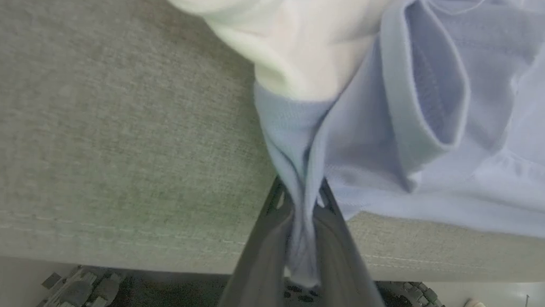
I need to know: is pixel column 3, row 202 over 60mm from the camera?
Yes
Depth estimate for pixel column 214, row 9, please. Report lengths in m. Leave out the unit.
0.071
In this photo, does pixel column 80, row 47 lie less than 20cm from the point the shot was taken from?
Yes
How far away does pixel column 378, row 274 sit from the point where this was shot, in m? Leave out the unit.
0.169
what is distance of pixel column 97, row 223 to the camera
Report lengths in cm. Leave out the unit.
10.1
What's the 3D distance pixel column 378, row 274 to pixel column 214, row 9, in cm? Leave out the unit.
17.9
